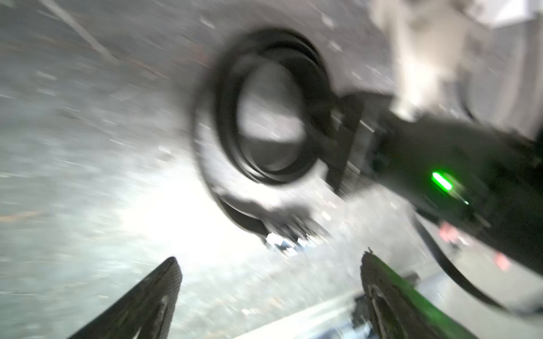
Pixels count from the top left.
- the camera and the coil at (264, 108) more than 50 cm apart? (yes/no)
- No
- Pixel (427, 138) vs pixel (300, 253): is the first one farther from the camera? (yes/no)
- No
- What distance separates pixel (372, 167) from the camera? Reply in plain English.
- Roughly 13.2 cm from the viewpoint.
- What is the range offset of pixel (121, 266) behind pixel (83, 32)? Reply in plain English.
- 4.1 cm farther.
